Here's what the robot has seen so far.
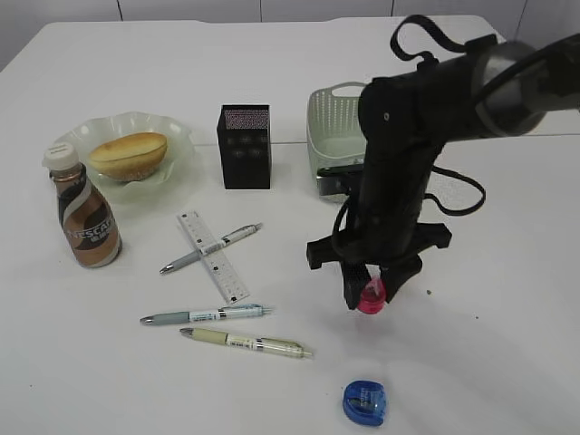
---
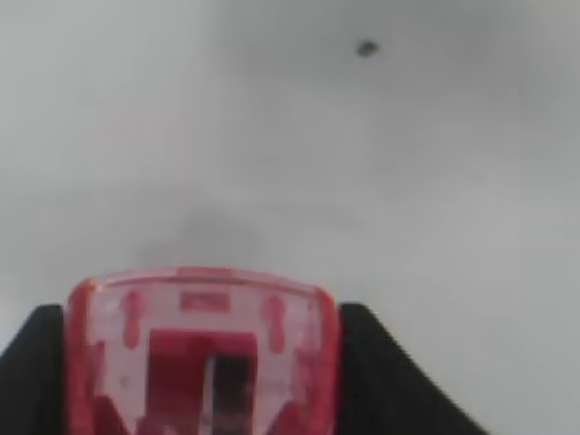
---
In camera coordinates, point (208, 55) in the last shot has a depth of 13.7cm.
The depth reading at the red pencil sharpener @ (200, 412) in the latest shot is 10.4cm.
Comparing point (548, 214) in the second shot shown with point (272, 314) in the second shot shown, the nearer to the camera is point (272, 314) in the second shot shown.
